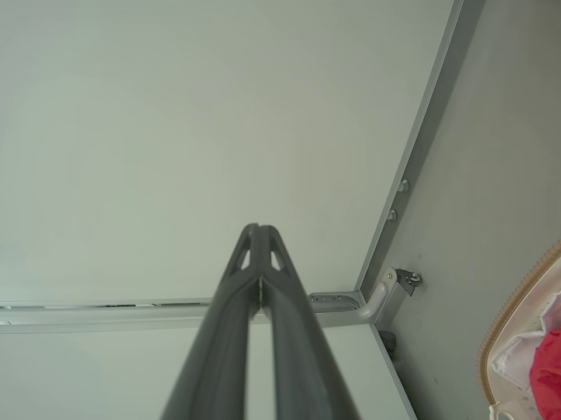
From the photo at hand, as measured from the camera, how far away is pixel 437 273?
0.719 m

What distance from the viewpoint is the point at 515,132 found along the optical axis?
0.526 m

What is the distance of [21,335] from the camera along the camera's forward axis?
2.287 feet

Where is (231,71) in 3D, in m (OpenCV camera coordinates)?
(-0.096, -0.276, 0.558)

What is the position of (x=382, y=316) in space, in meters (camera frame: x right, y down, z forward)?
(0.328, 0.346, 0.964)

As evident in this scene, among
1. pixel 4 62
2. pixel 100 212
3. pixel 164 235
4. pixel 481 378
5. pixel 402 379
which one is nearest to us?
pixel 481 378

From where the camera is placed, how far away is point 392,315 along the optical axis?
0.909 meters

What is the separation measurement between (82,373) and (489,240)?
0.957 meters

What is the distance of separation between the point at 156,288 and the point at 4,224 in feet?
1.419

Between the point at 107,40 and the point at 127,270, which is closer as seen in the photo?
the point at 107,40

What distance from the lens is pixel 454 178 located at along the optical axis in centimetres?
66.7

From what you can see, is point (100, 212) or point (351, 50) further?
point (100, 212)

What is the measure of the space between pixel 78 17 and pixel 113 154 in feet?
0.862

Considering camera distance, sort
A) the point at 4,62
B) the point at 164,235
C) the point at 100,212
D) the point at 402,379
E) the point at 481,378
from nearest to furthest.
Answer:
the point at 481,378 → the point at 4,62 → the point at 100,212 → the point at 164,235 → the point at 402,379

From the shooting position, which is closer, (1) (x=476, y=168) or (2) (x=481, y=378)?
(2) (x=481, y=378)

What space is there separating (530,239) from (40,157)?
37.92 inches

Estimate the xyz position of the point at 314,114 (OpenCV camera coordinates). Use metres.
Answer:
(0.074, -0.208, 0.634)

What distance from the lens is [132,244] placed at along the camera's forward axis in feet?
2.441

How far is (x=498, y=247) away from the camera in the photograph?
0.564 meters

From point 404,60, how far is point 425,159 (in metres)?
0.266

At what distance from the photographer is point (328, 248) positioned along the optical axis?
34.15 inches

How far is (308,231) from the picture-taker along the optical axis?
819mm

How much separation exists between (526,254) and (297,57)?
0.535 meters
